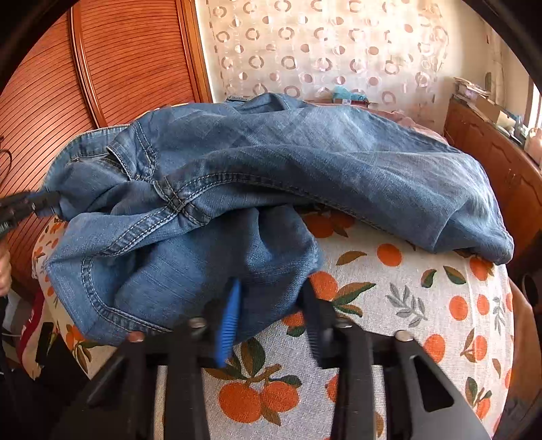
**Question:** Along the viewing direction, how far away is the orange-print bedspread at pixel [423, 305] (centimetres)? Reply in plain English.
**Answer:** In camera coordinates, the orange-print bedspread at pixel [423, 305] has a depth of 12.0 cm.

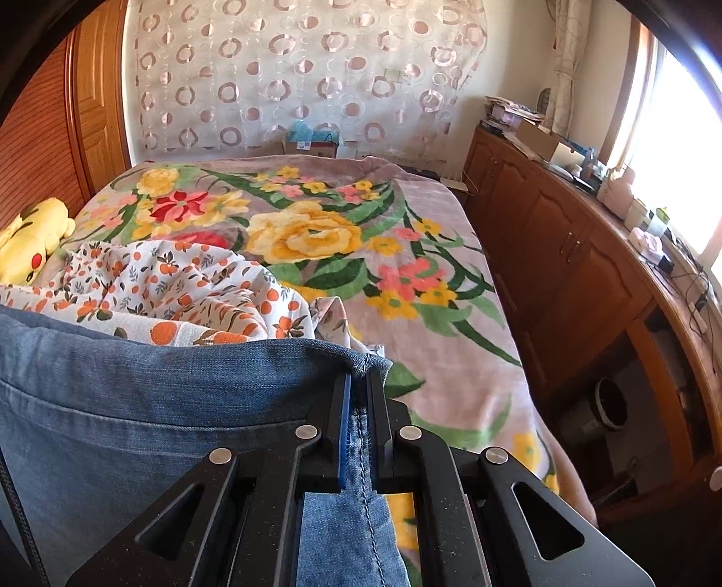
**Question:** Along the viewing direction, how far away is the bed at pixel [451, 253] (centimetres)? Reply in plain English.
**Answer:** In camera coordinates, the bed at pixel [451, 253] has a depth of 71.2 cm.

